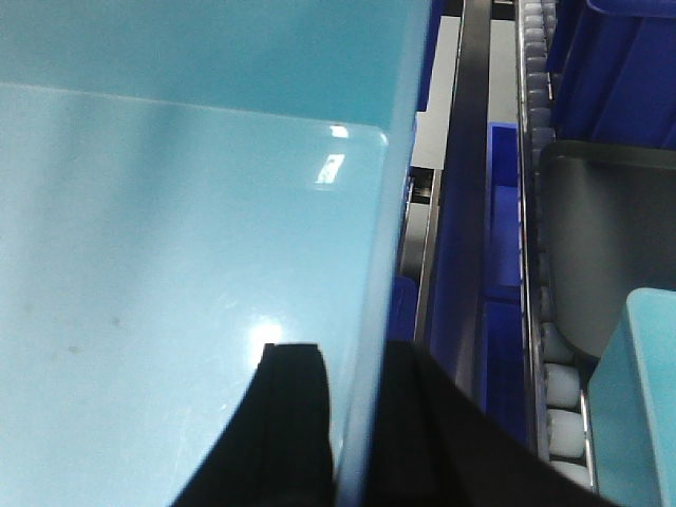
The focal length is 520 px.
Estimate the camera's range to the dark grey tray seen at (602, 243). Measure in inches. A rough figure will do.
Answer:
18
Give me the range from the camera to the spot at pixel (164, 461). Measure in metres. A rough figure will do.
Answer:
0.19
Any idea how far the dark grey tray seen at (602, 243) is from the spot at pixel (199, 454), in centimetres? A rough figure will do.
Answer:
40
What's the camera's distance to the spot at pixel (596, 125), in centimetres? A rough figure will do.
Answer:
53
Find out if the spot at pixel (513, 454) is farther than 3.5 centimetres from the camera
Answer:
Yes
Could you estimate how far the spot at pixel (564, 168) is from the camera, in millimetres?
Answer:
527
